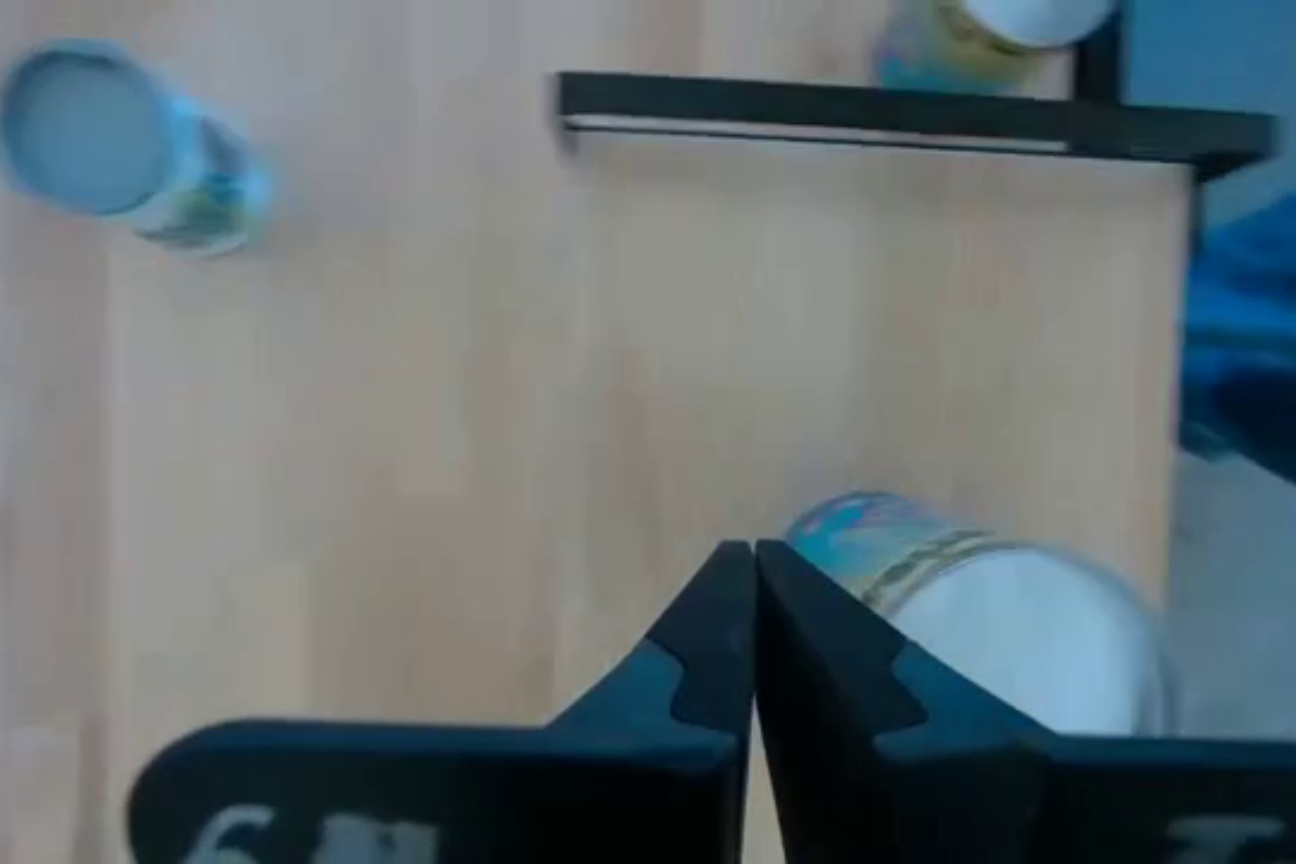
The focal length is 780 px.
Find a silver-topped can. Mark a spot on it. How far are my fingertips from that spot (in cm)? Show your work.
Where the fingertips would meet: pixel (748, 574), depth ≈ 11.0 cm
Silver-topped can: pixel (111, 147), depth ≈ 29.5 cm
Forward = object depth - fingertip depth = 29.5 - 11.0 = 18.5 cm
Right of the fingertips ≈ -22.7 cm
Down from the fingertips ≈ -13.1 cm
Total distance = √(forward² + right² + down²) = √(18.5² + (-22.7)² + (-13.1)²) = 32.1 cm
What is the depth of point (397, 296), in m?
0.380
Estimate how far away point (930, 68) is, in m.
0.341
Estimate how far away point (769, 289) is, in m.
0.241
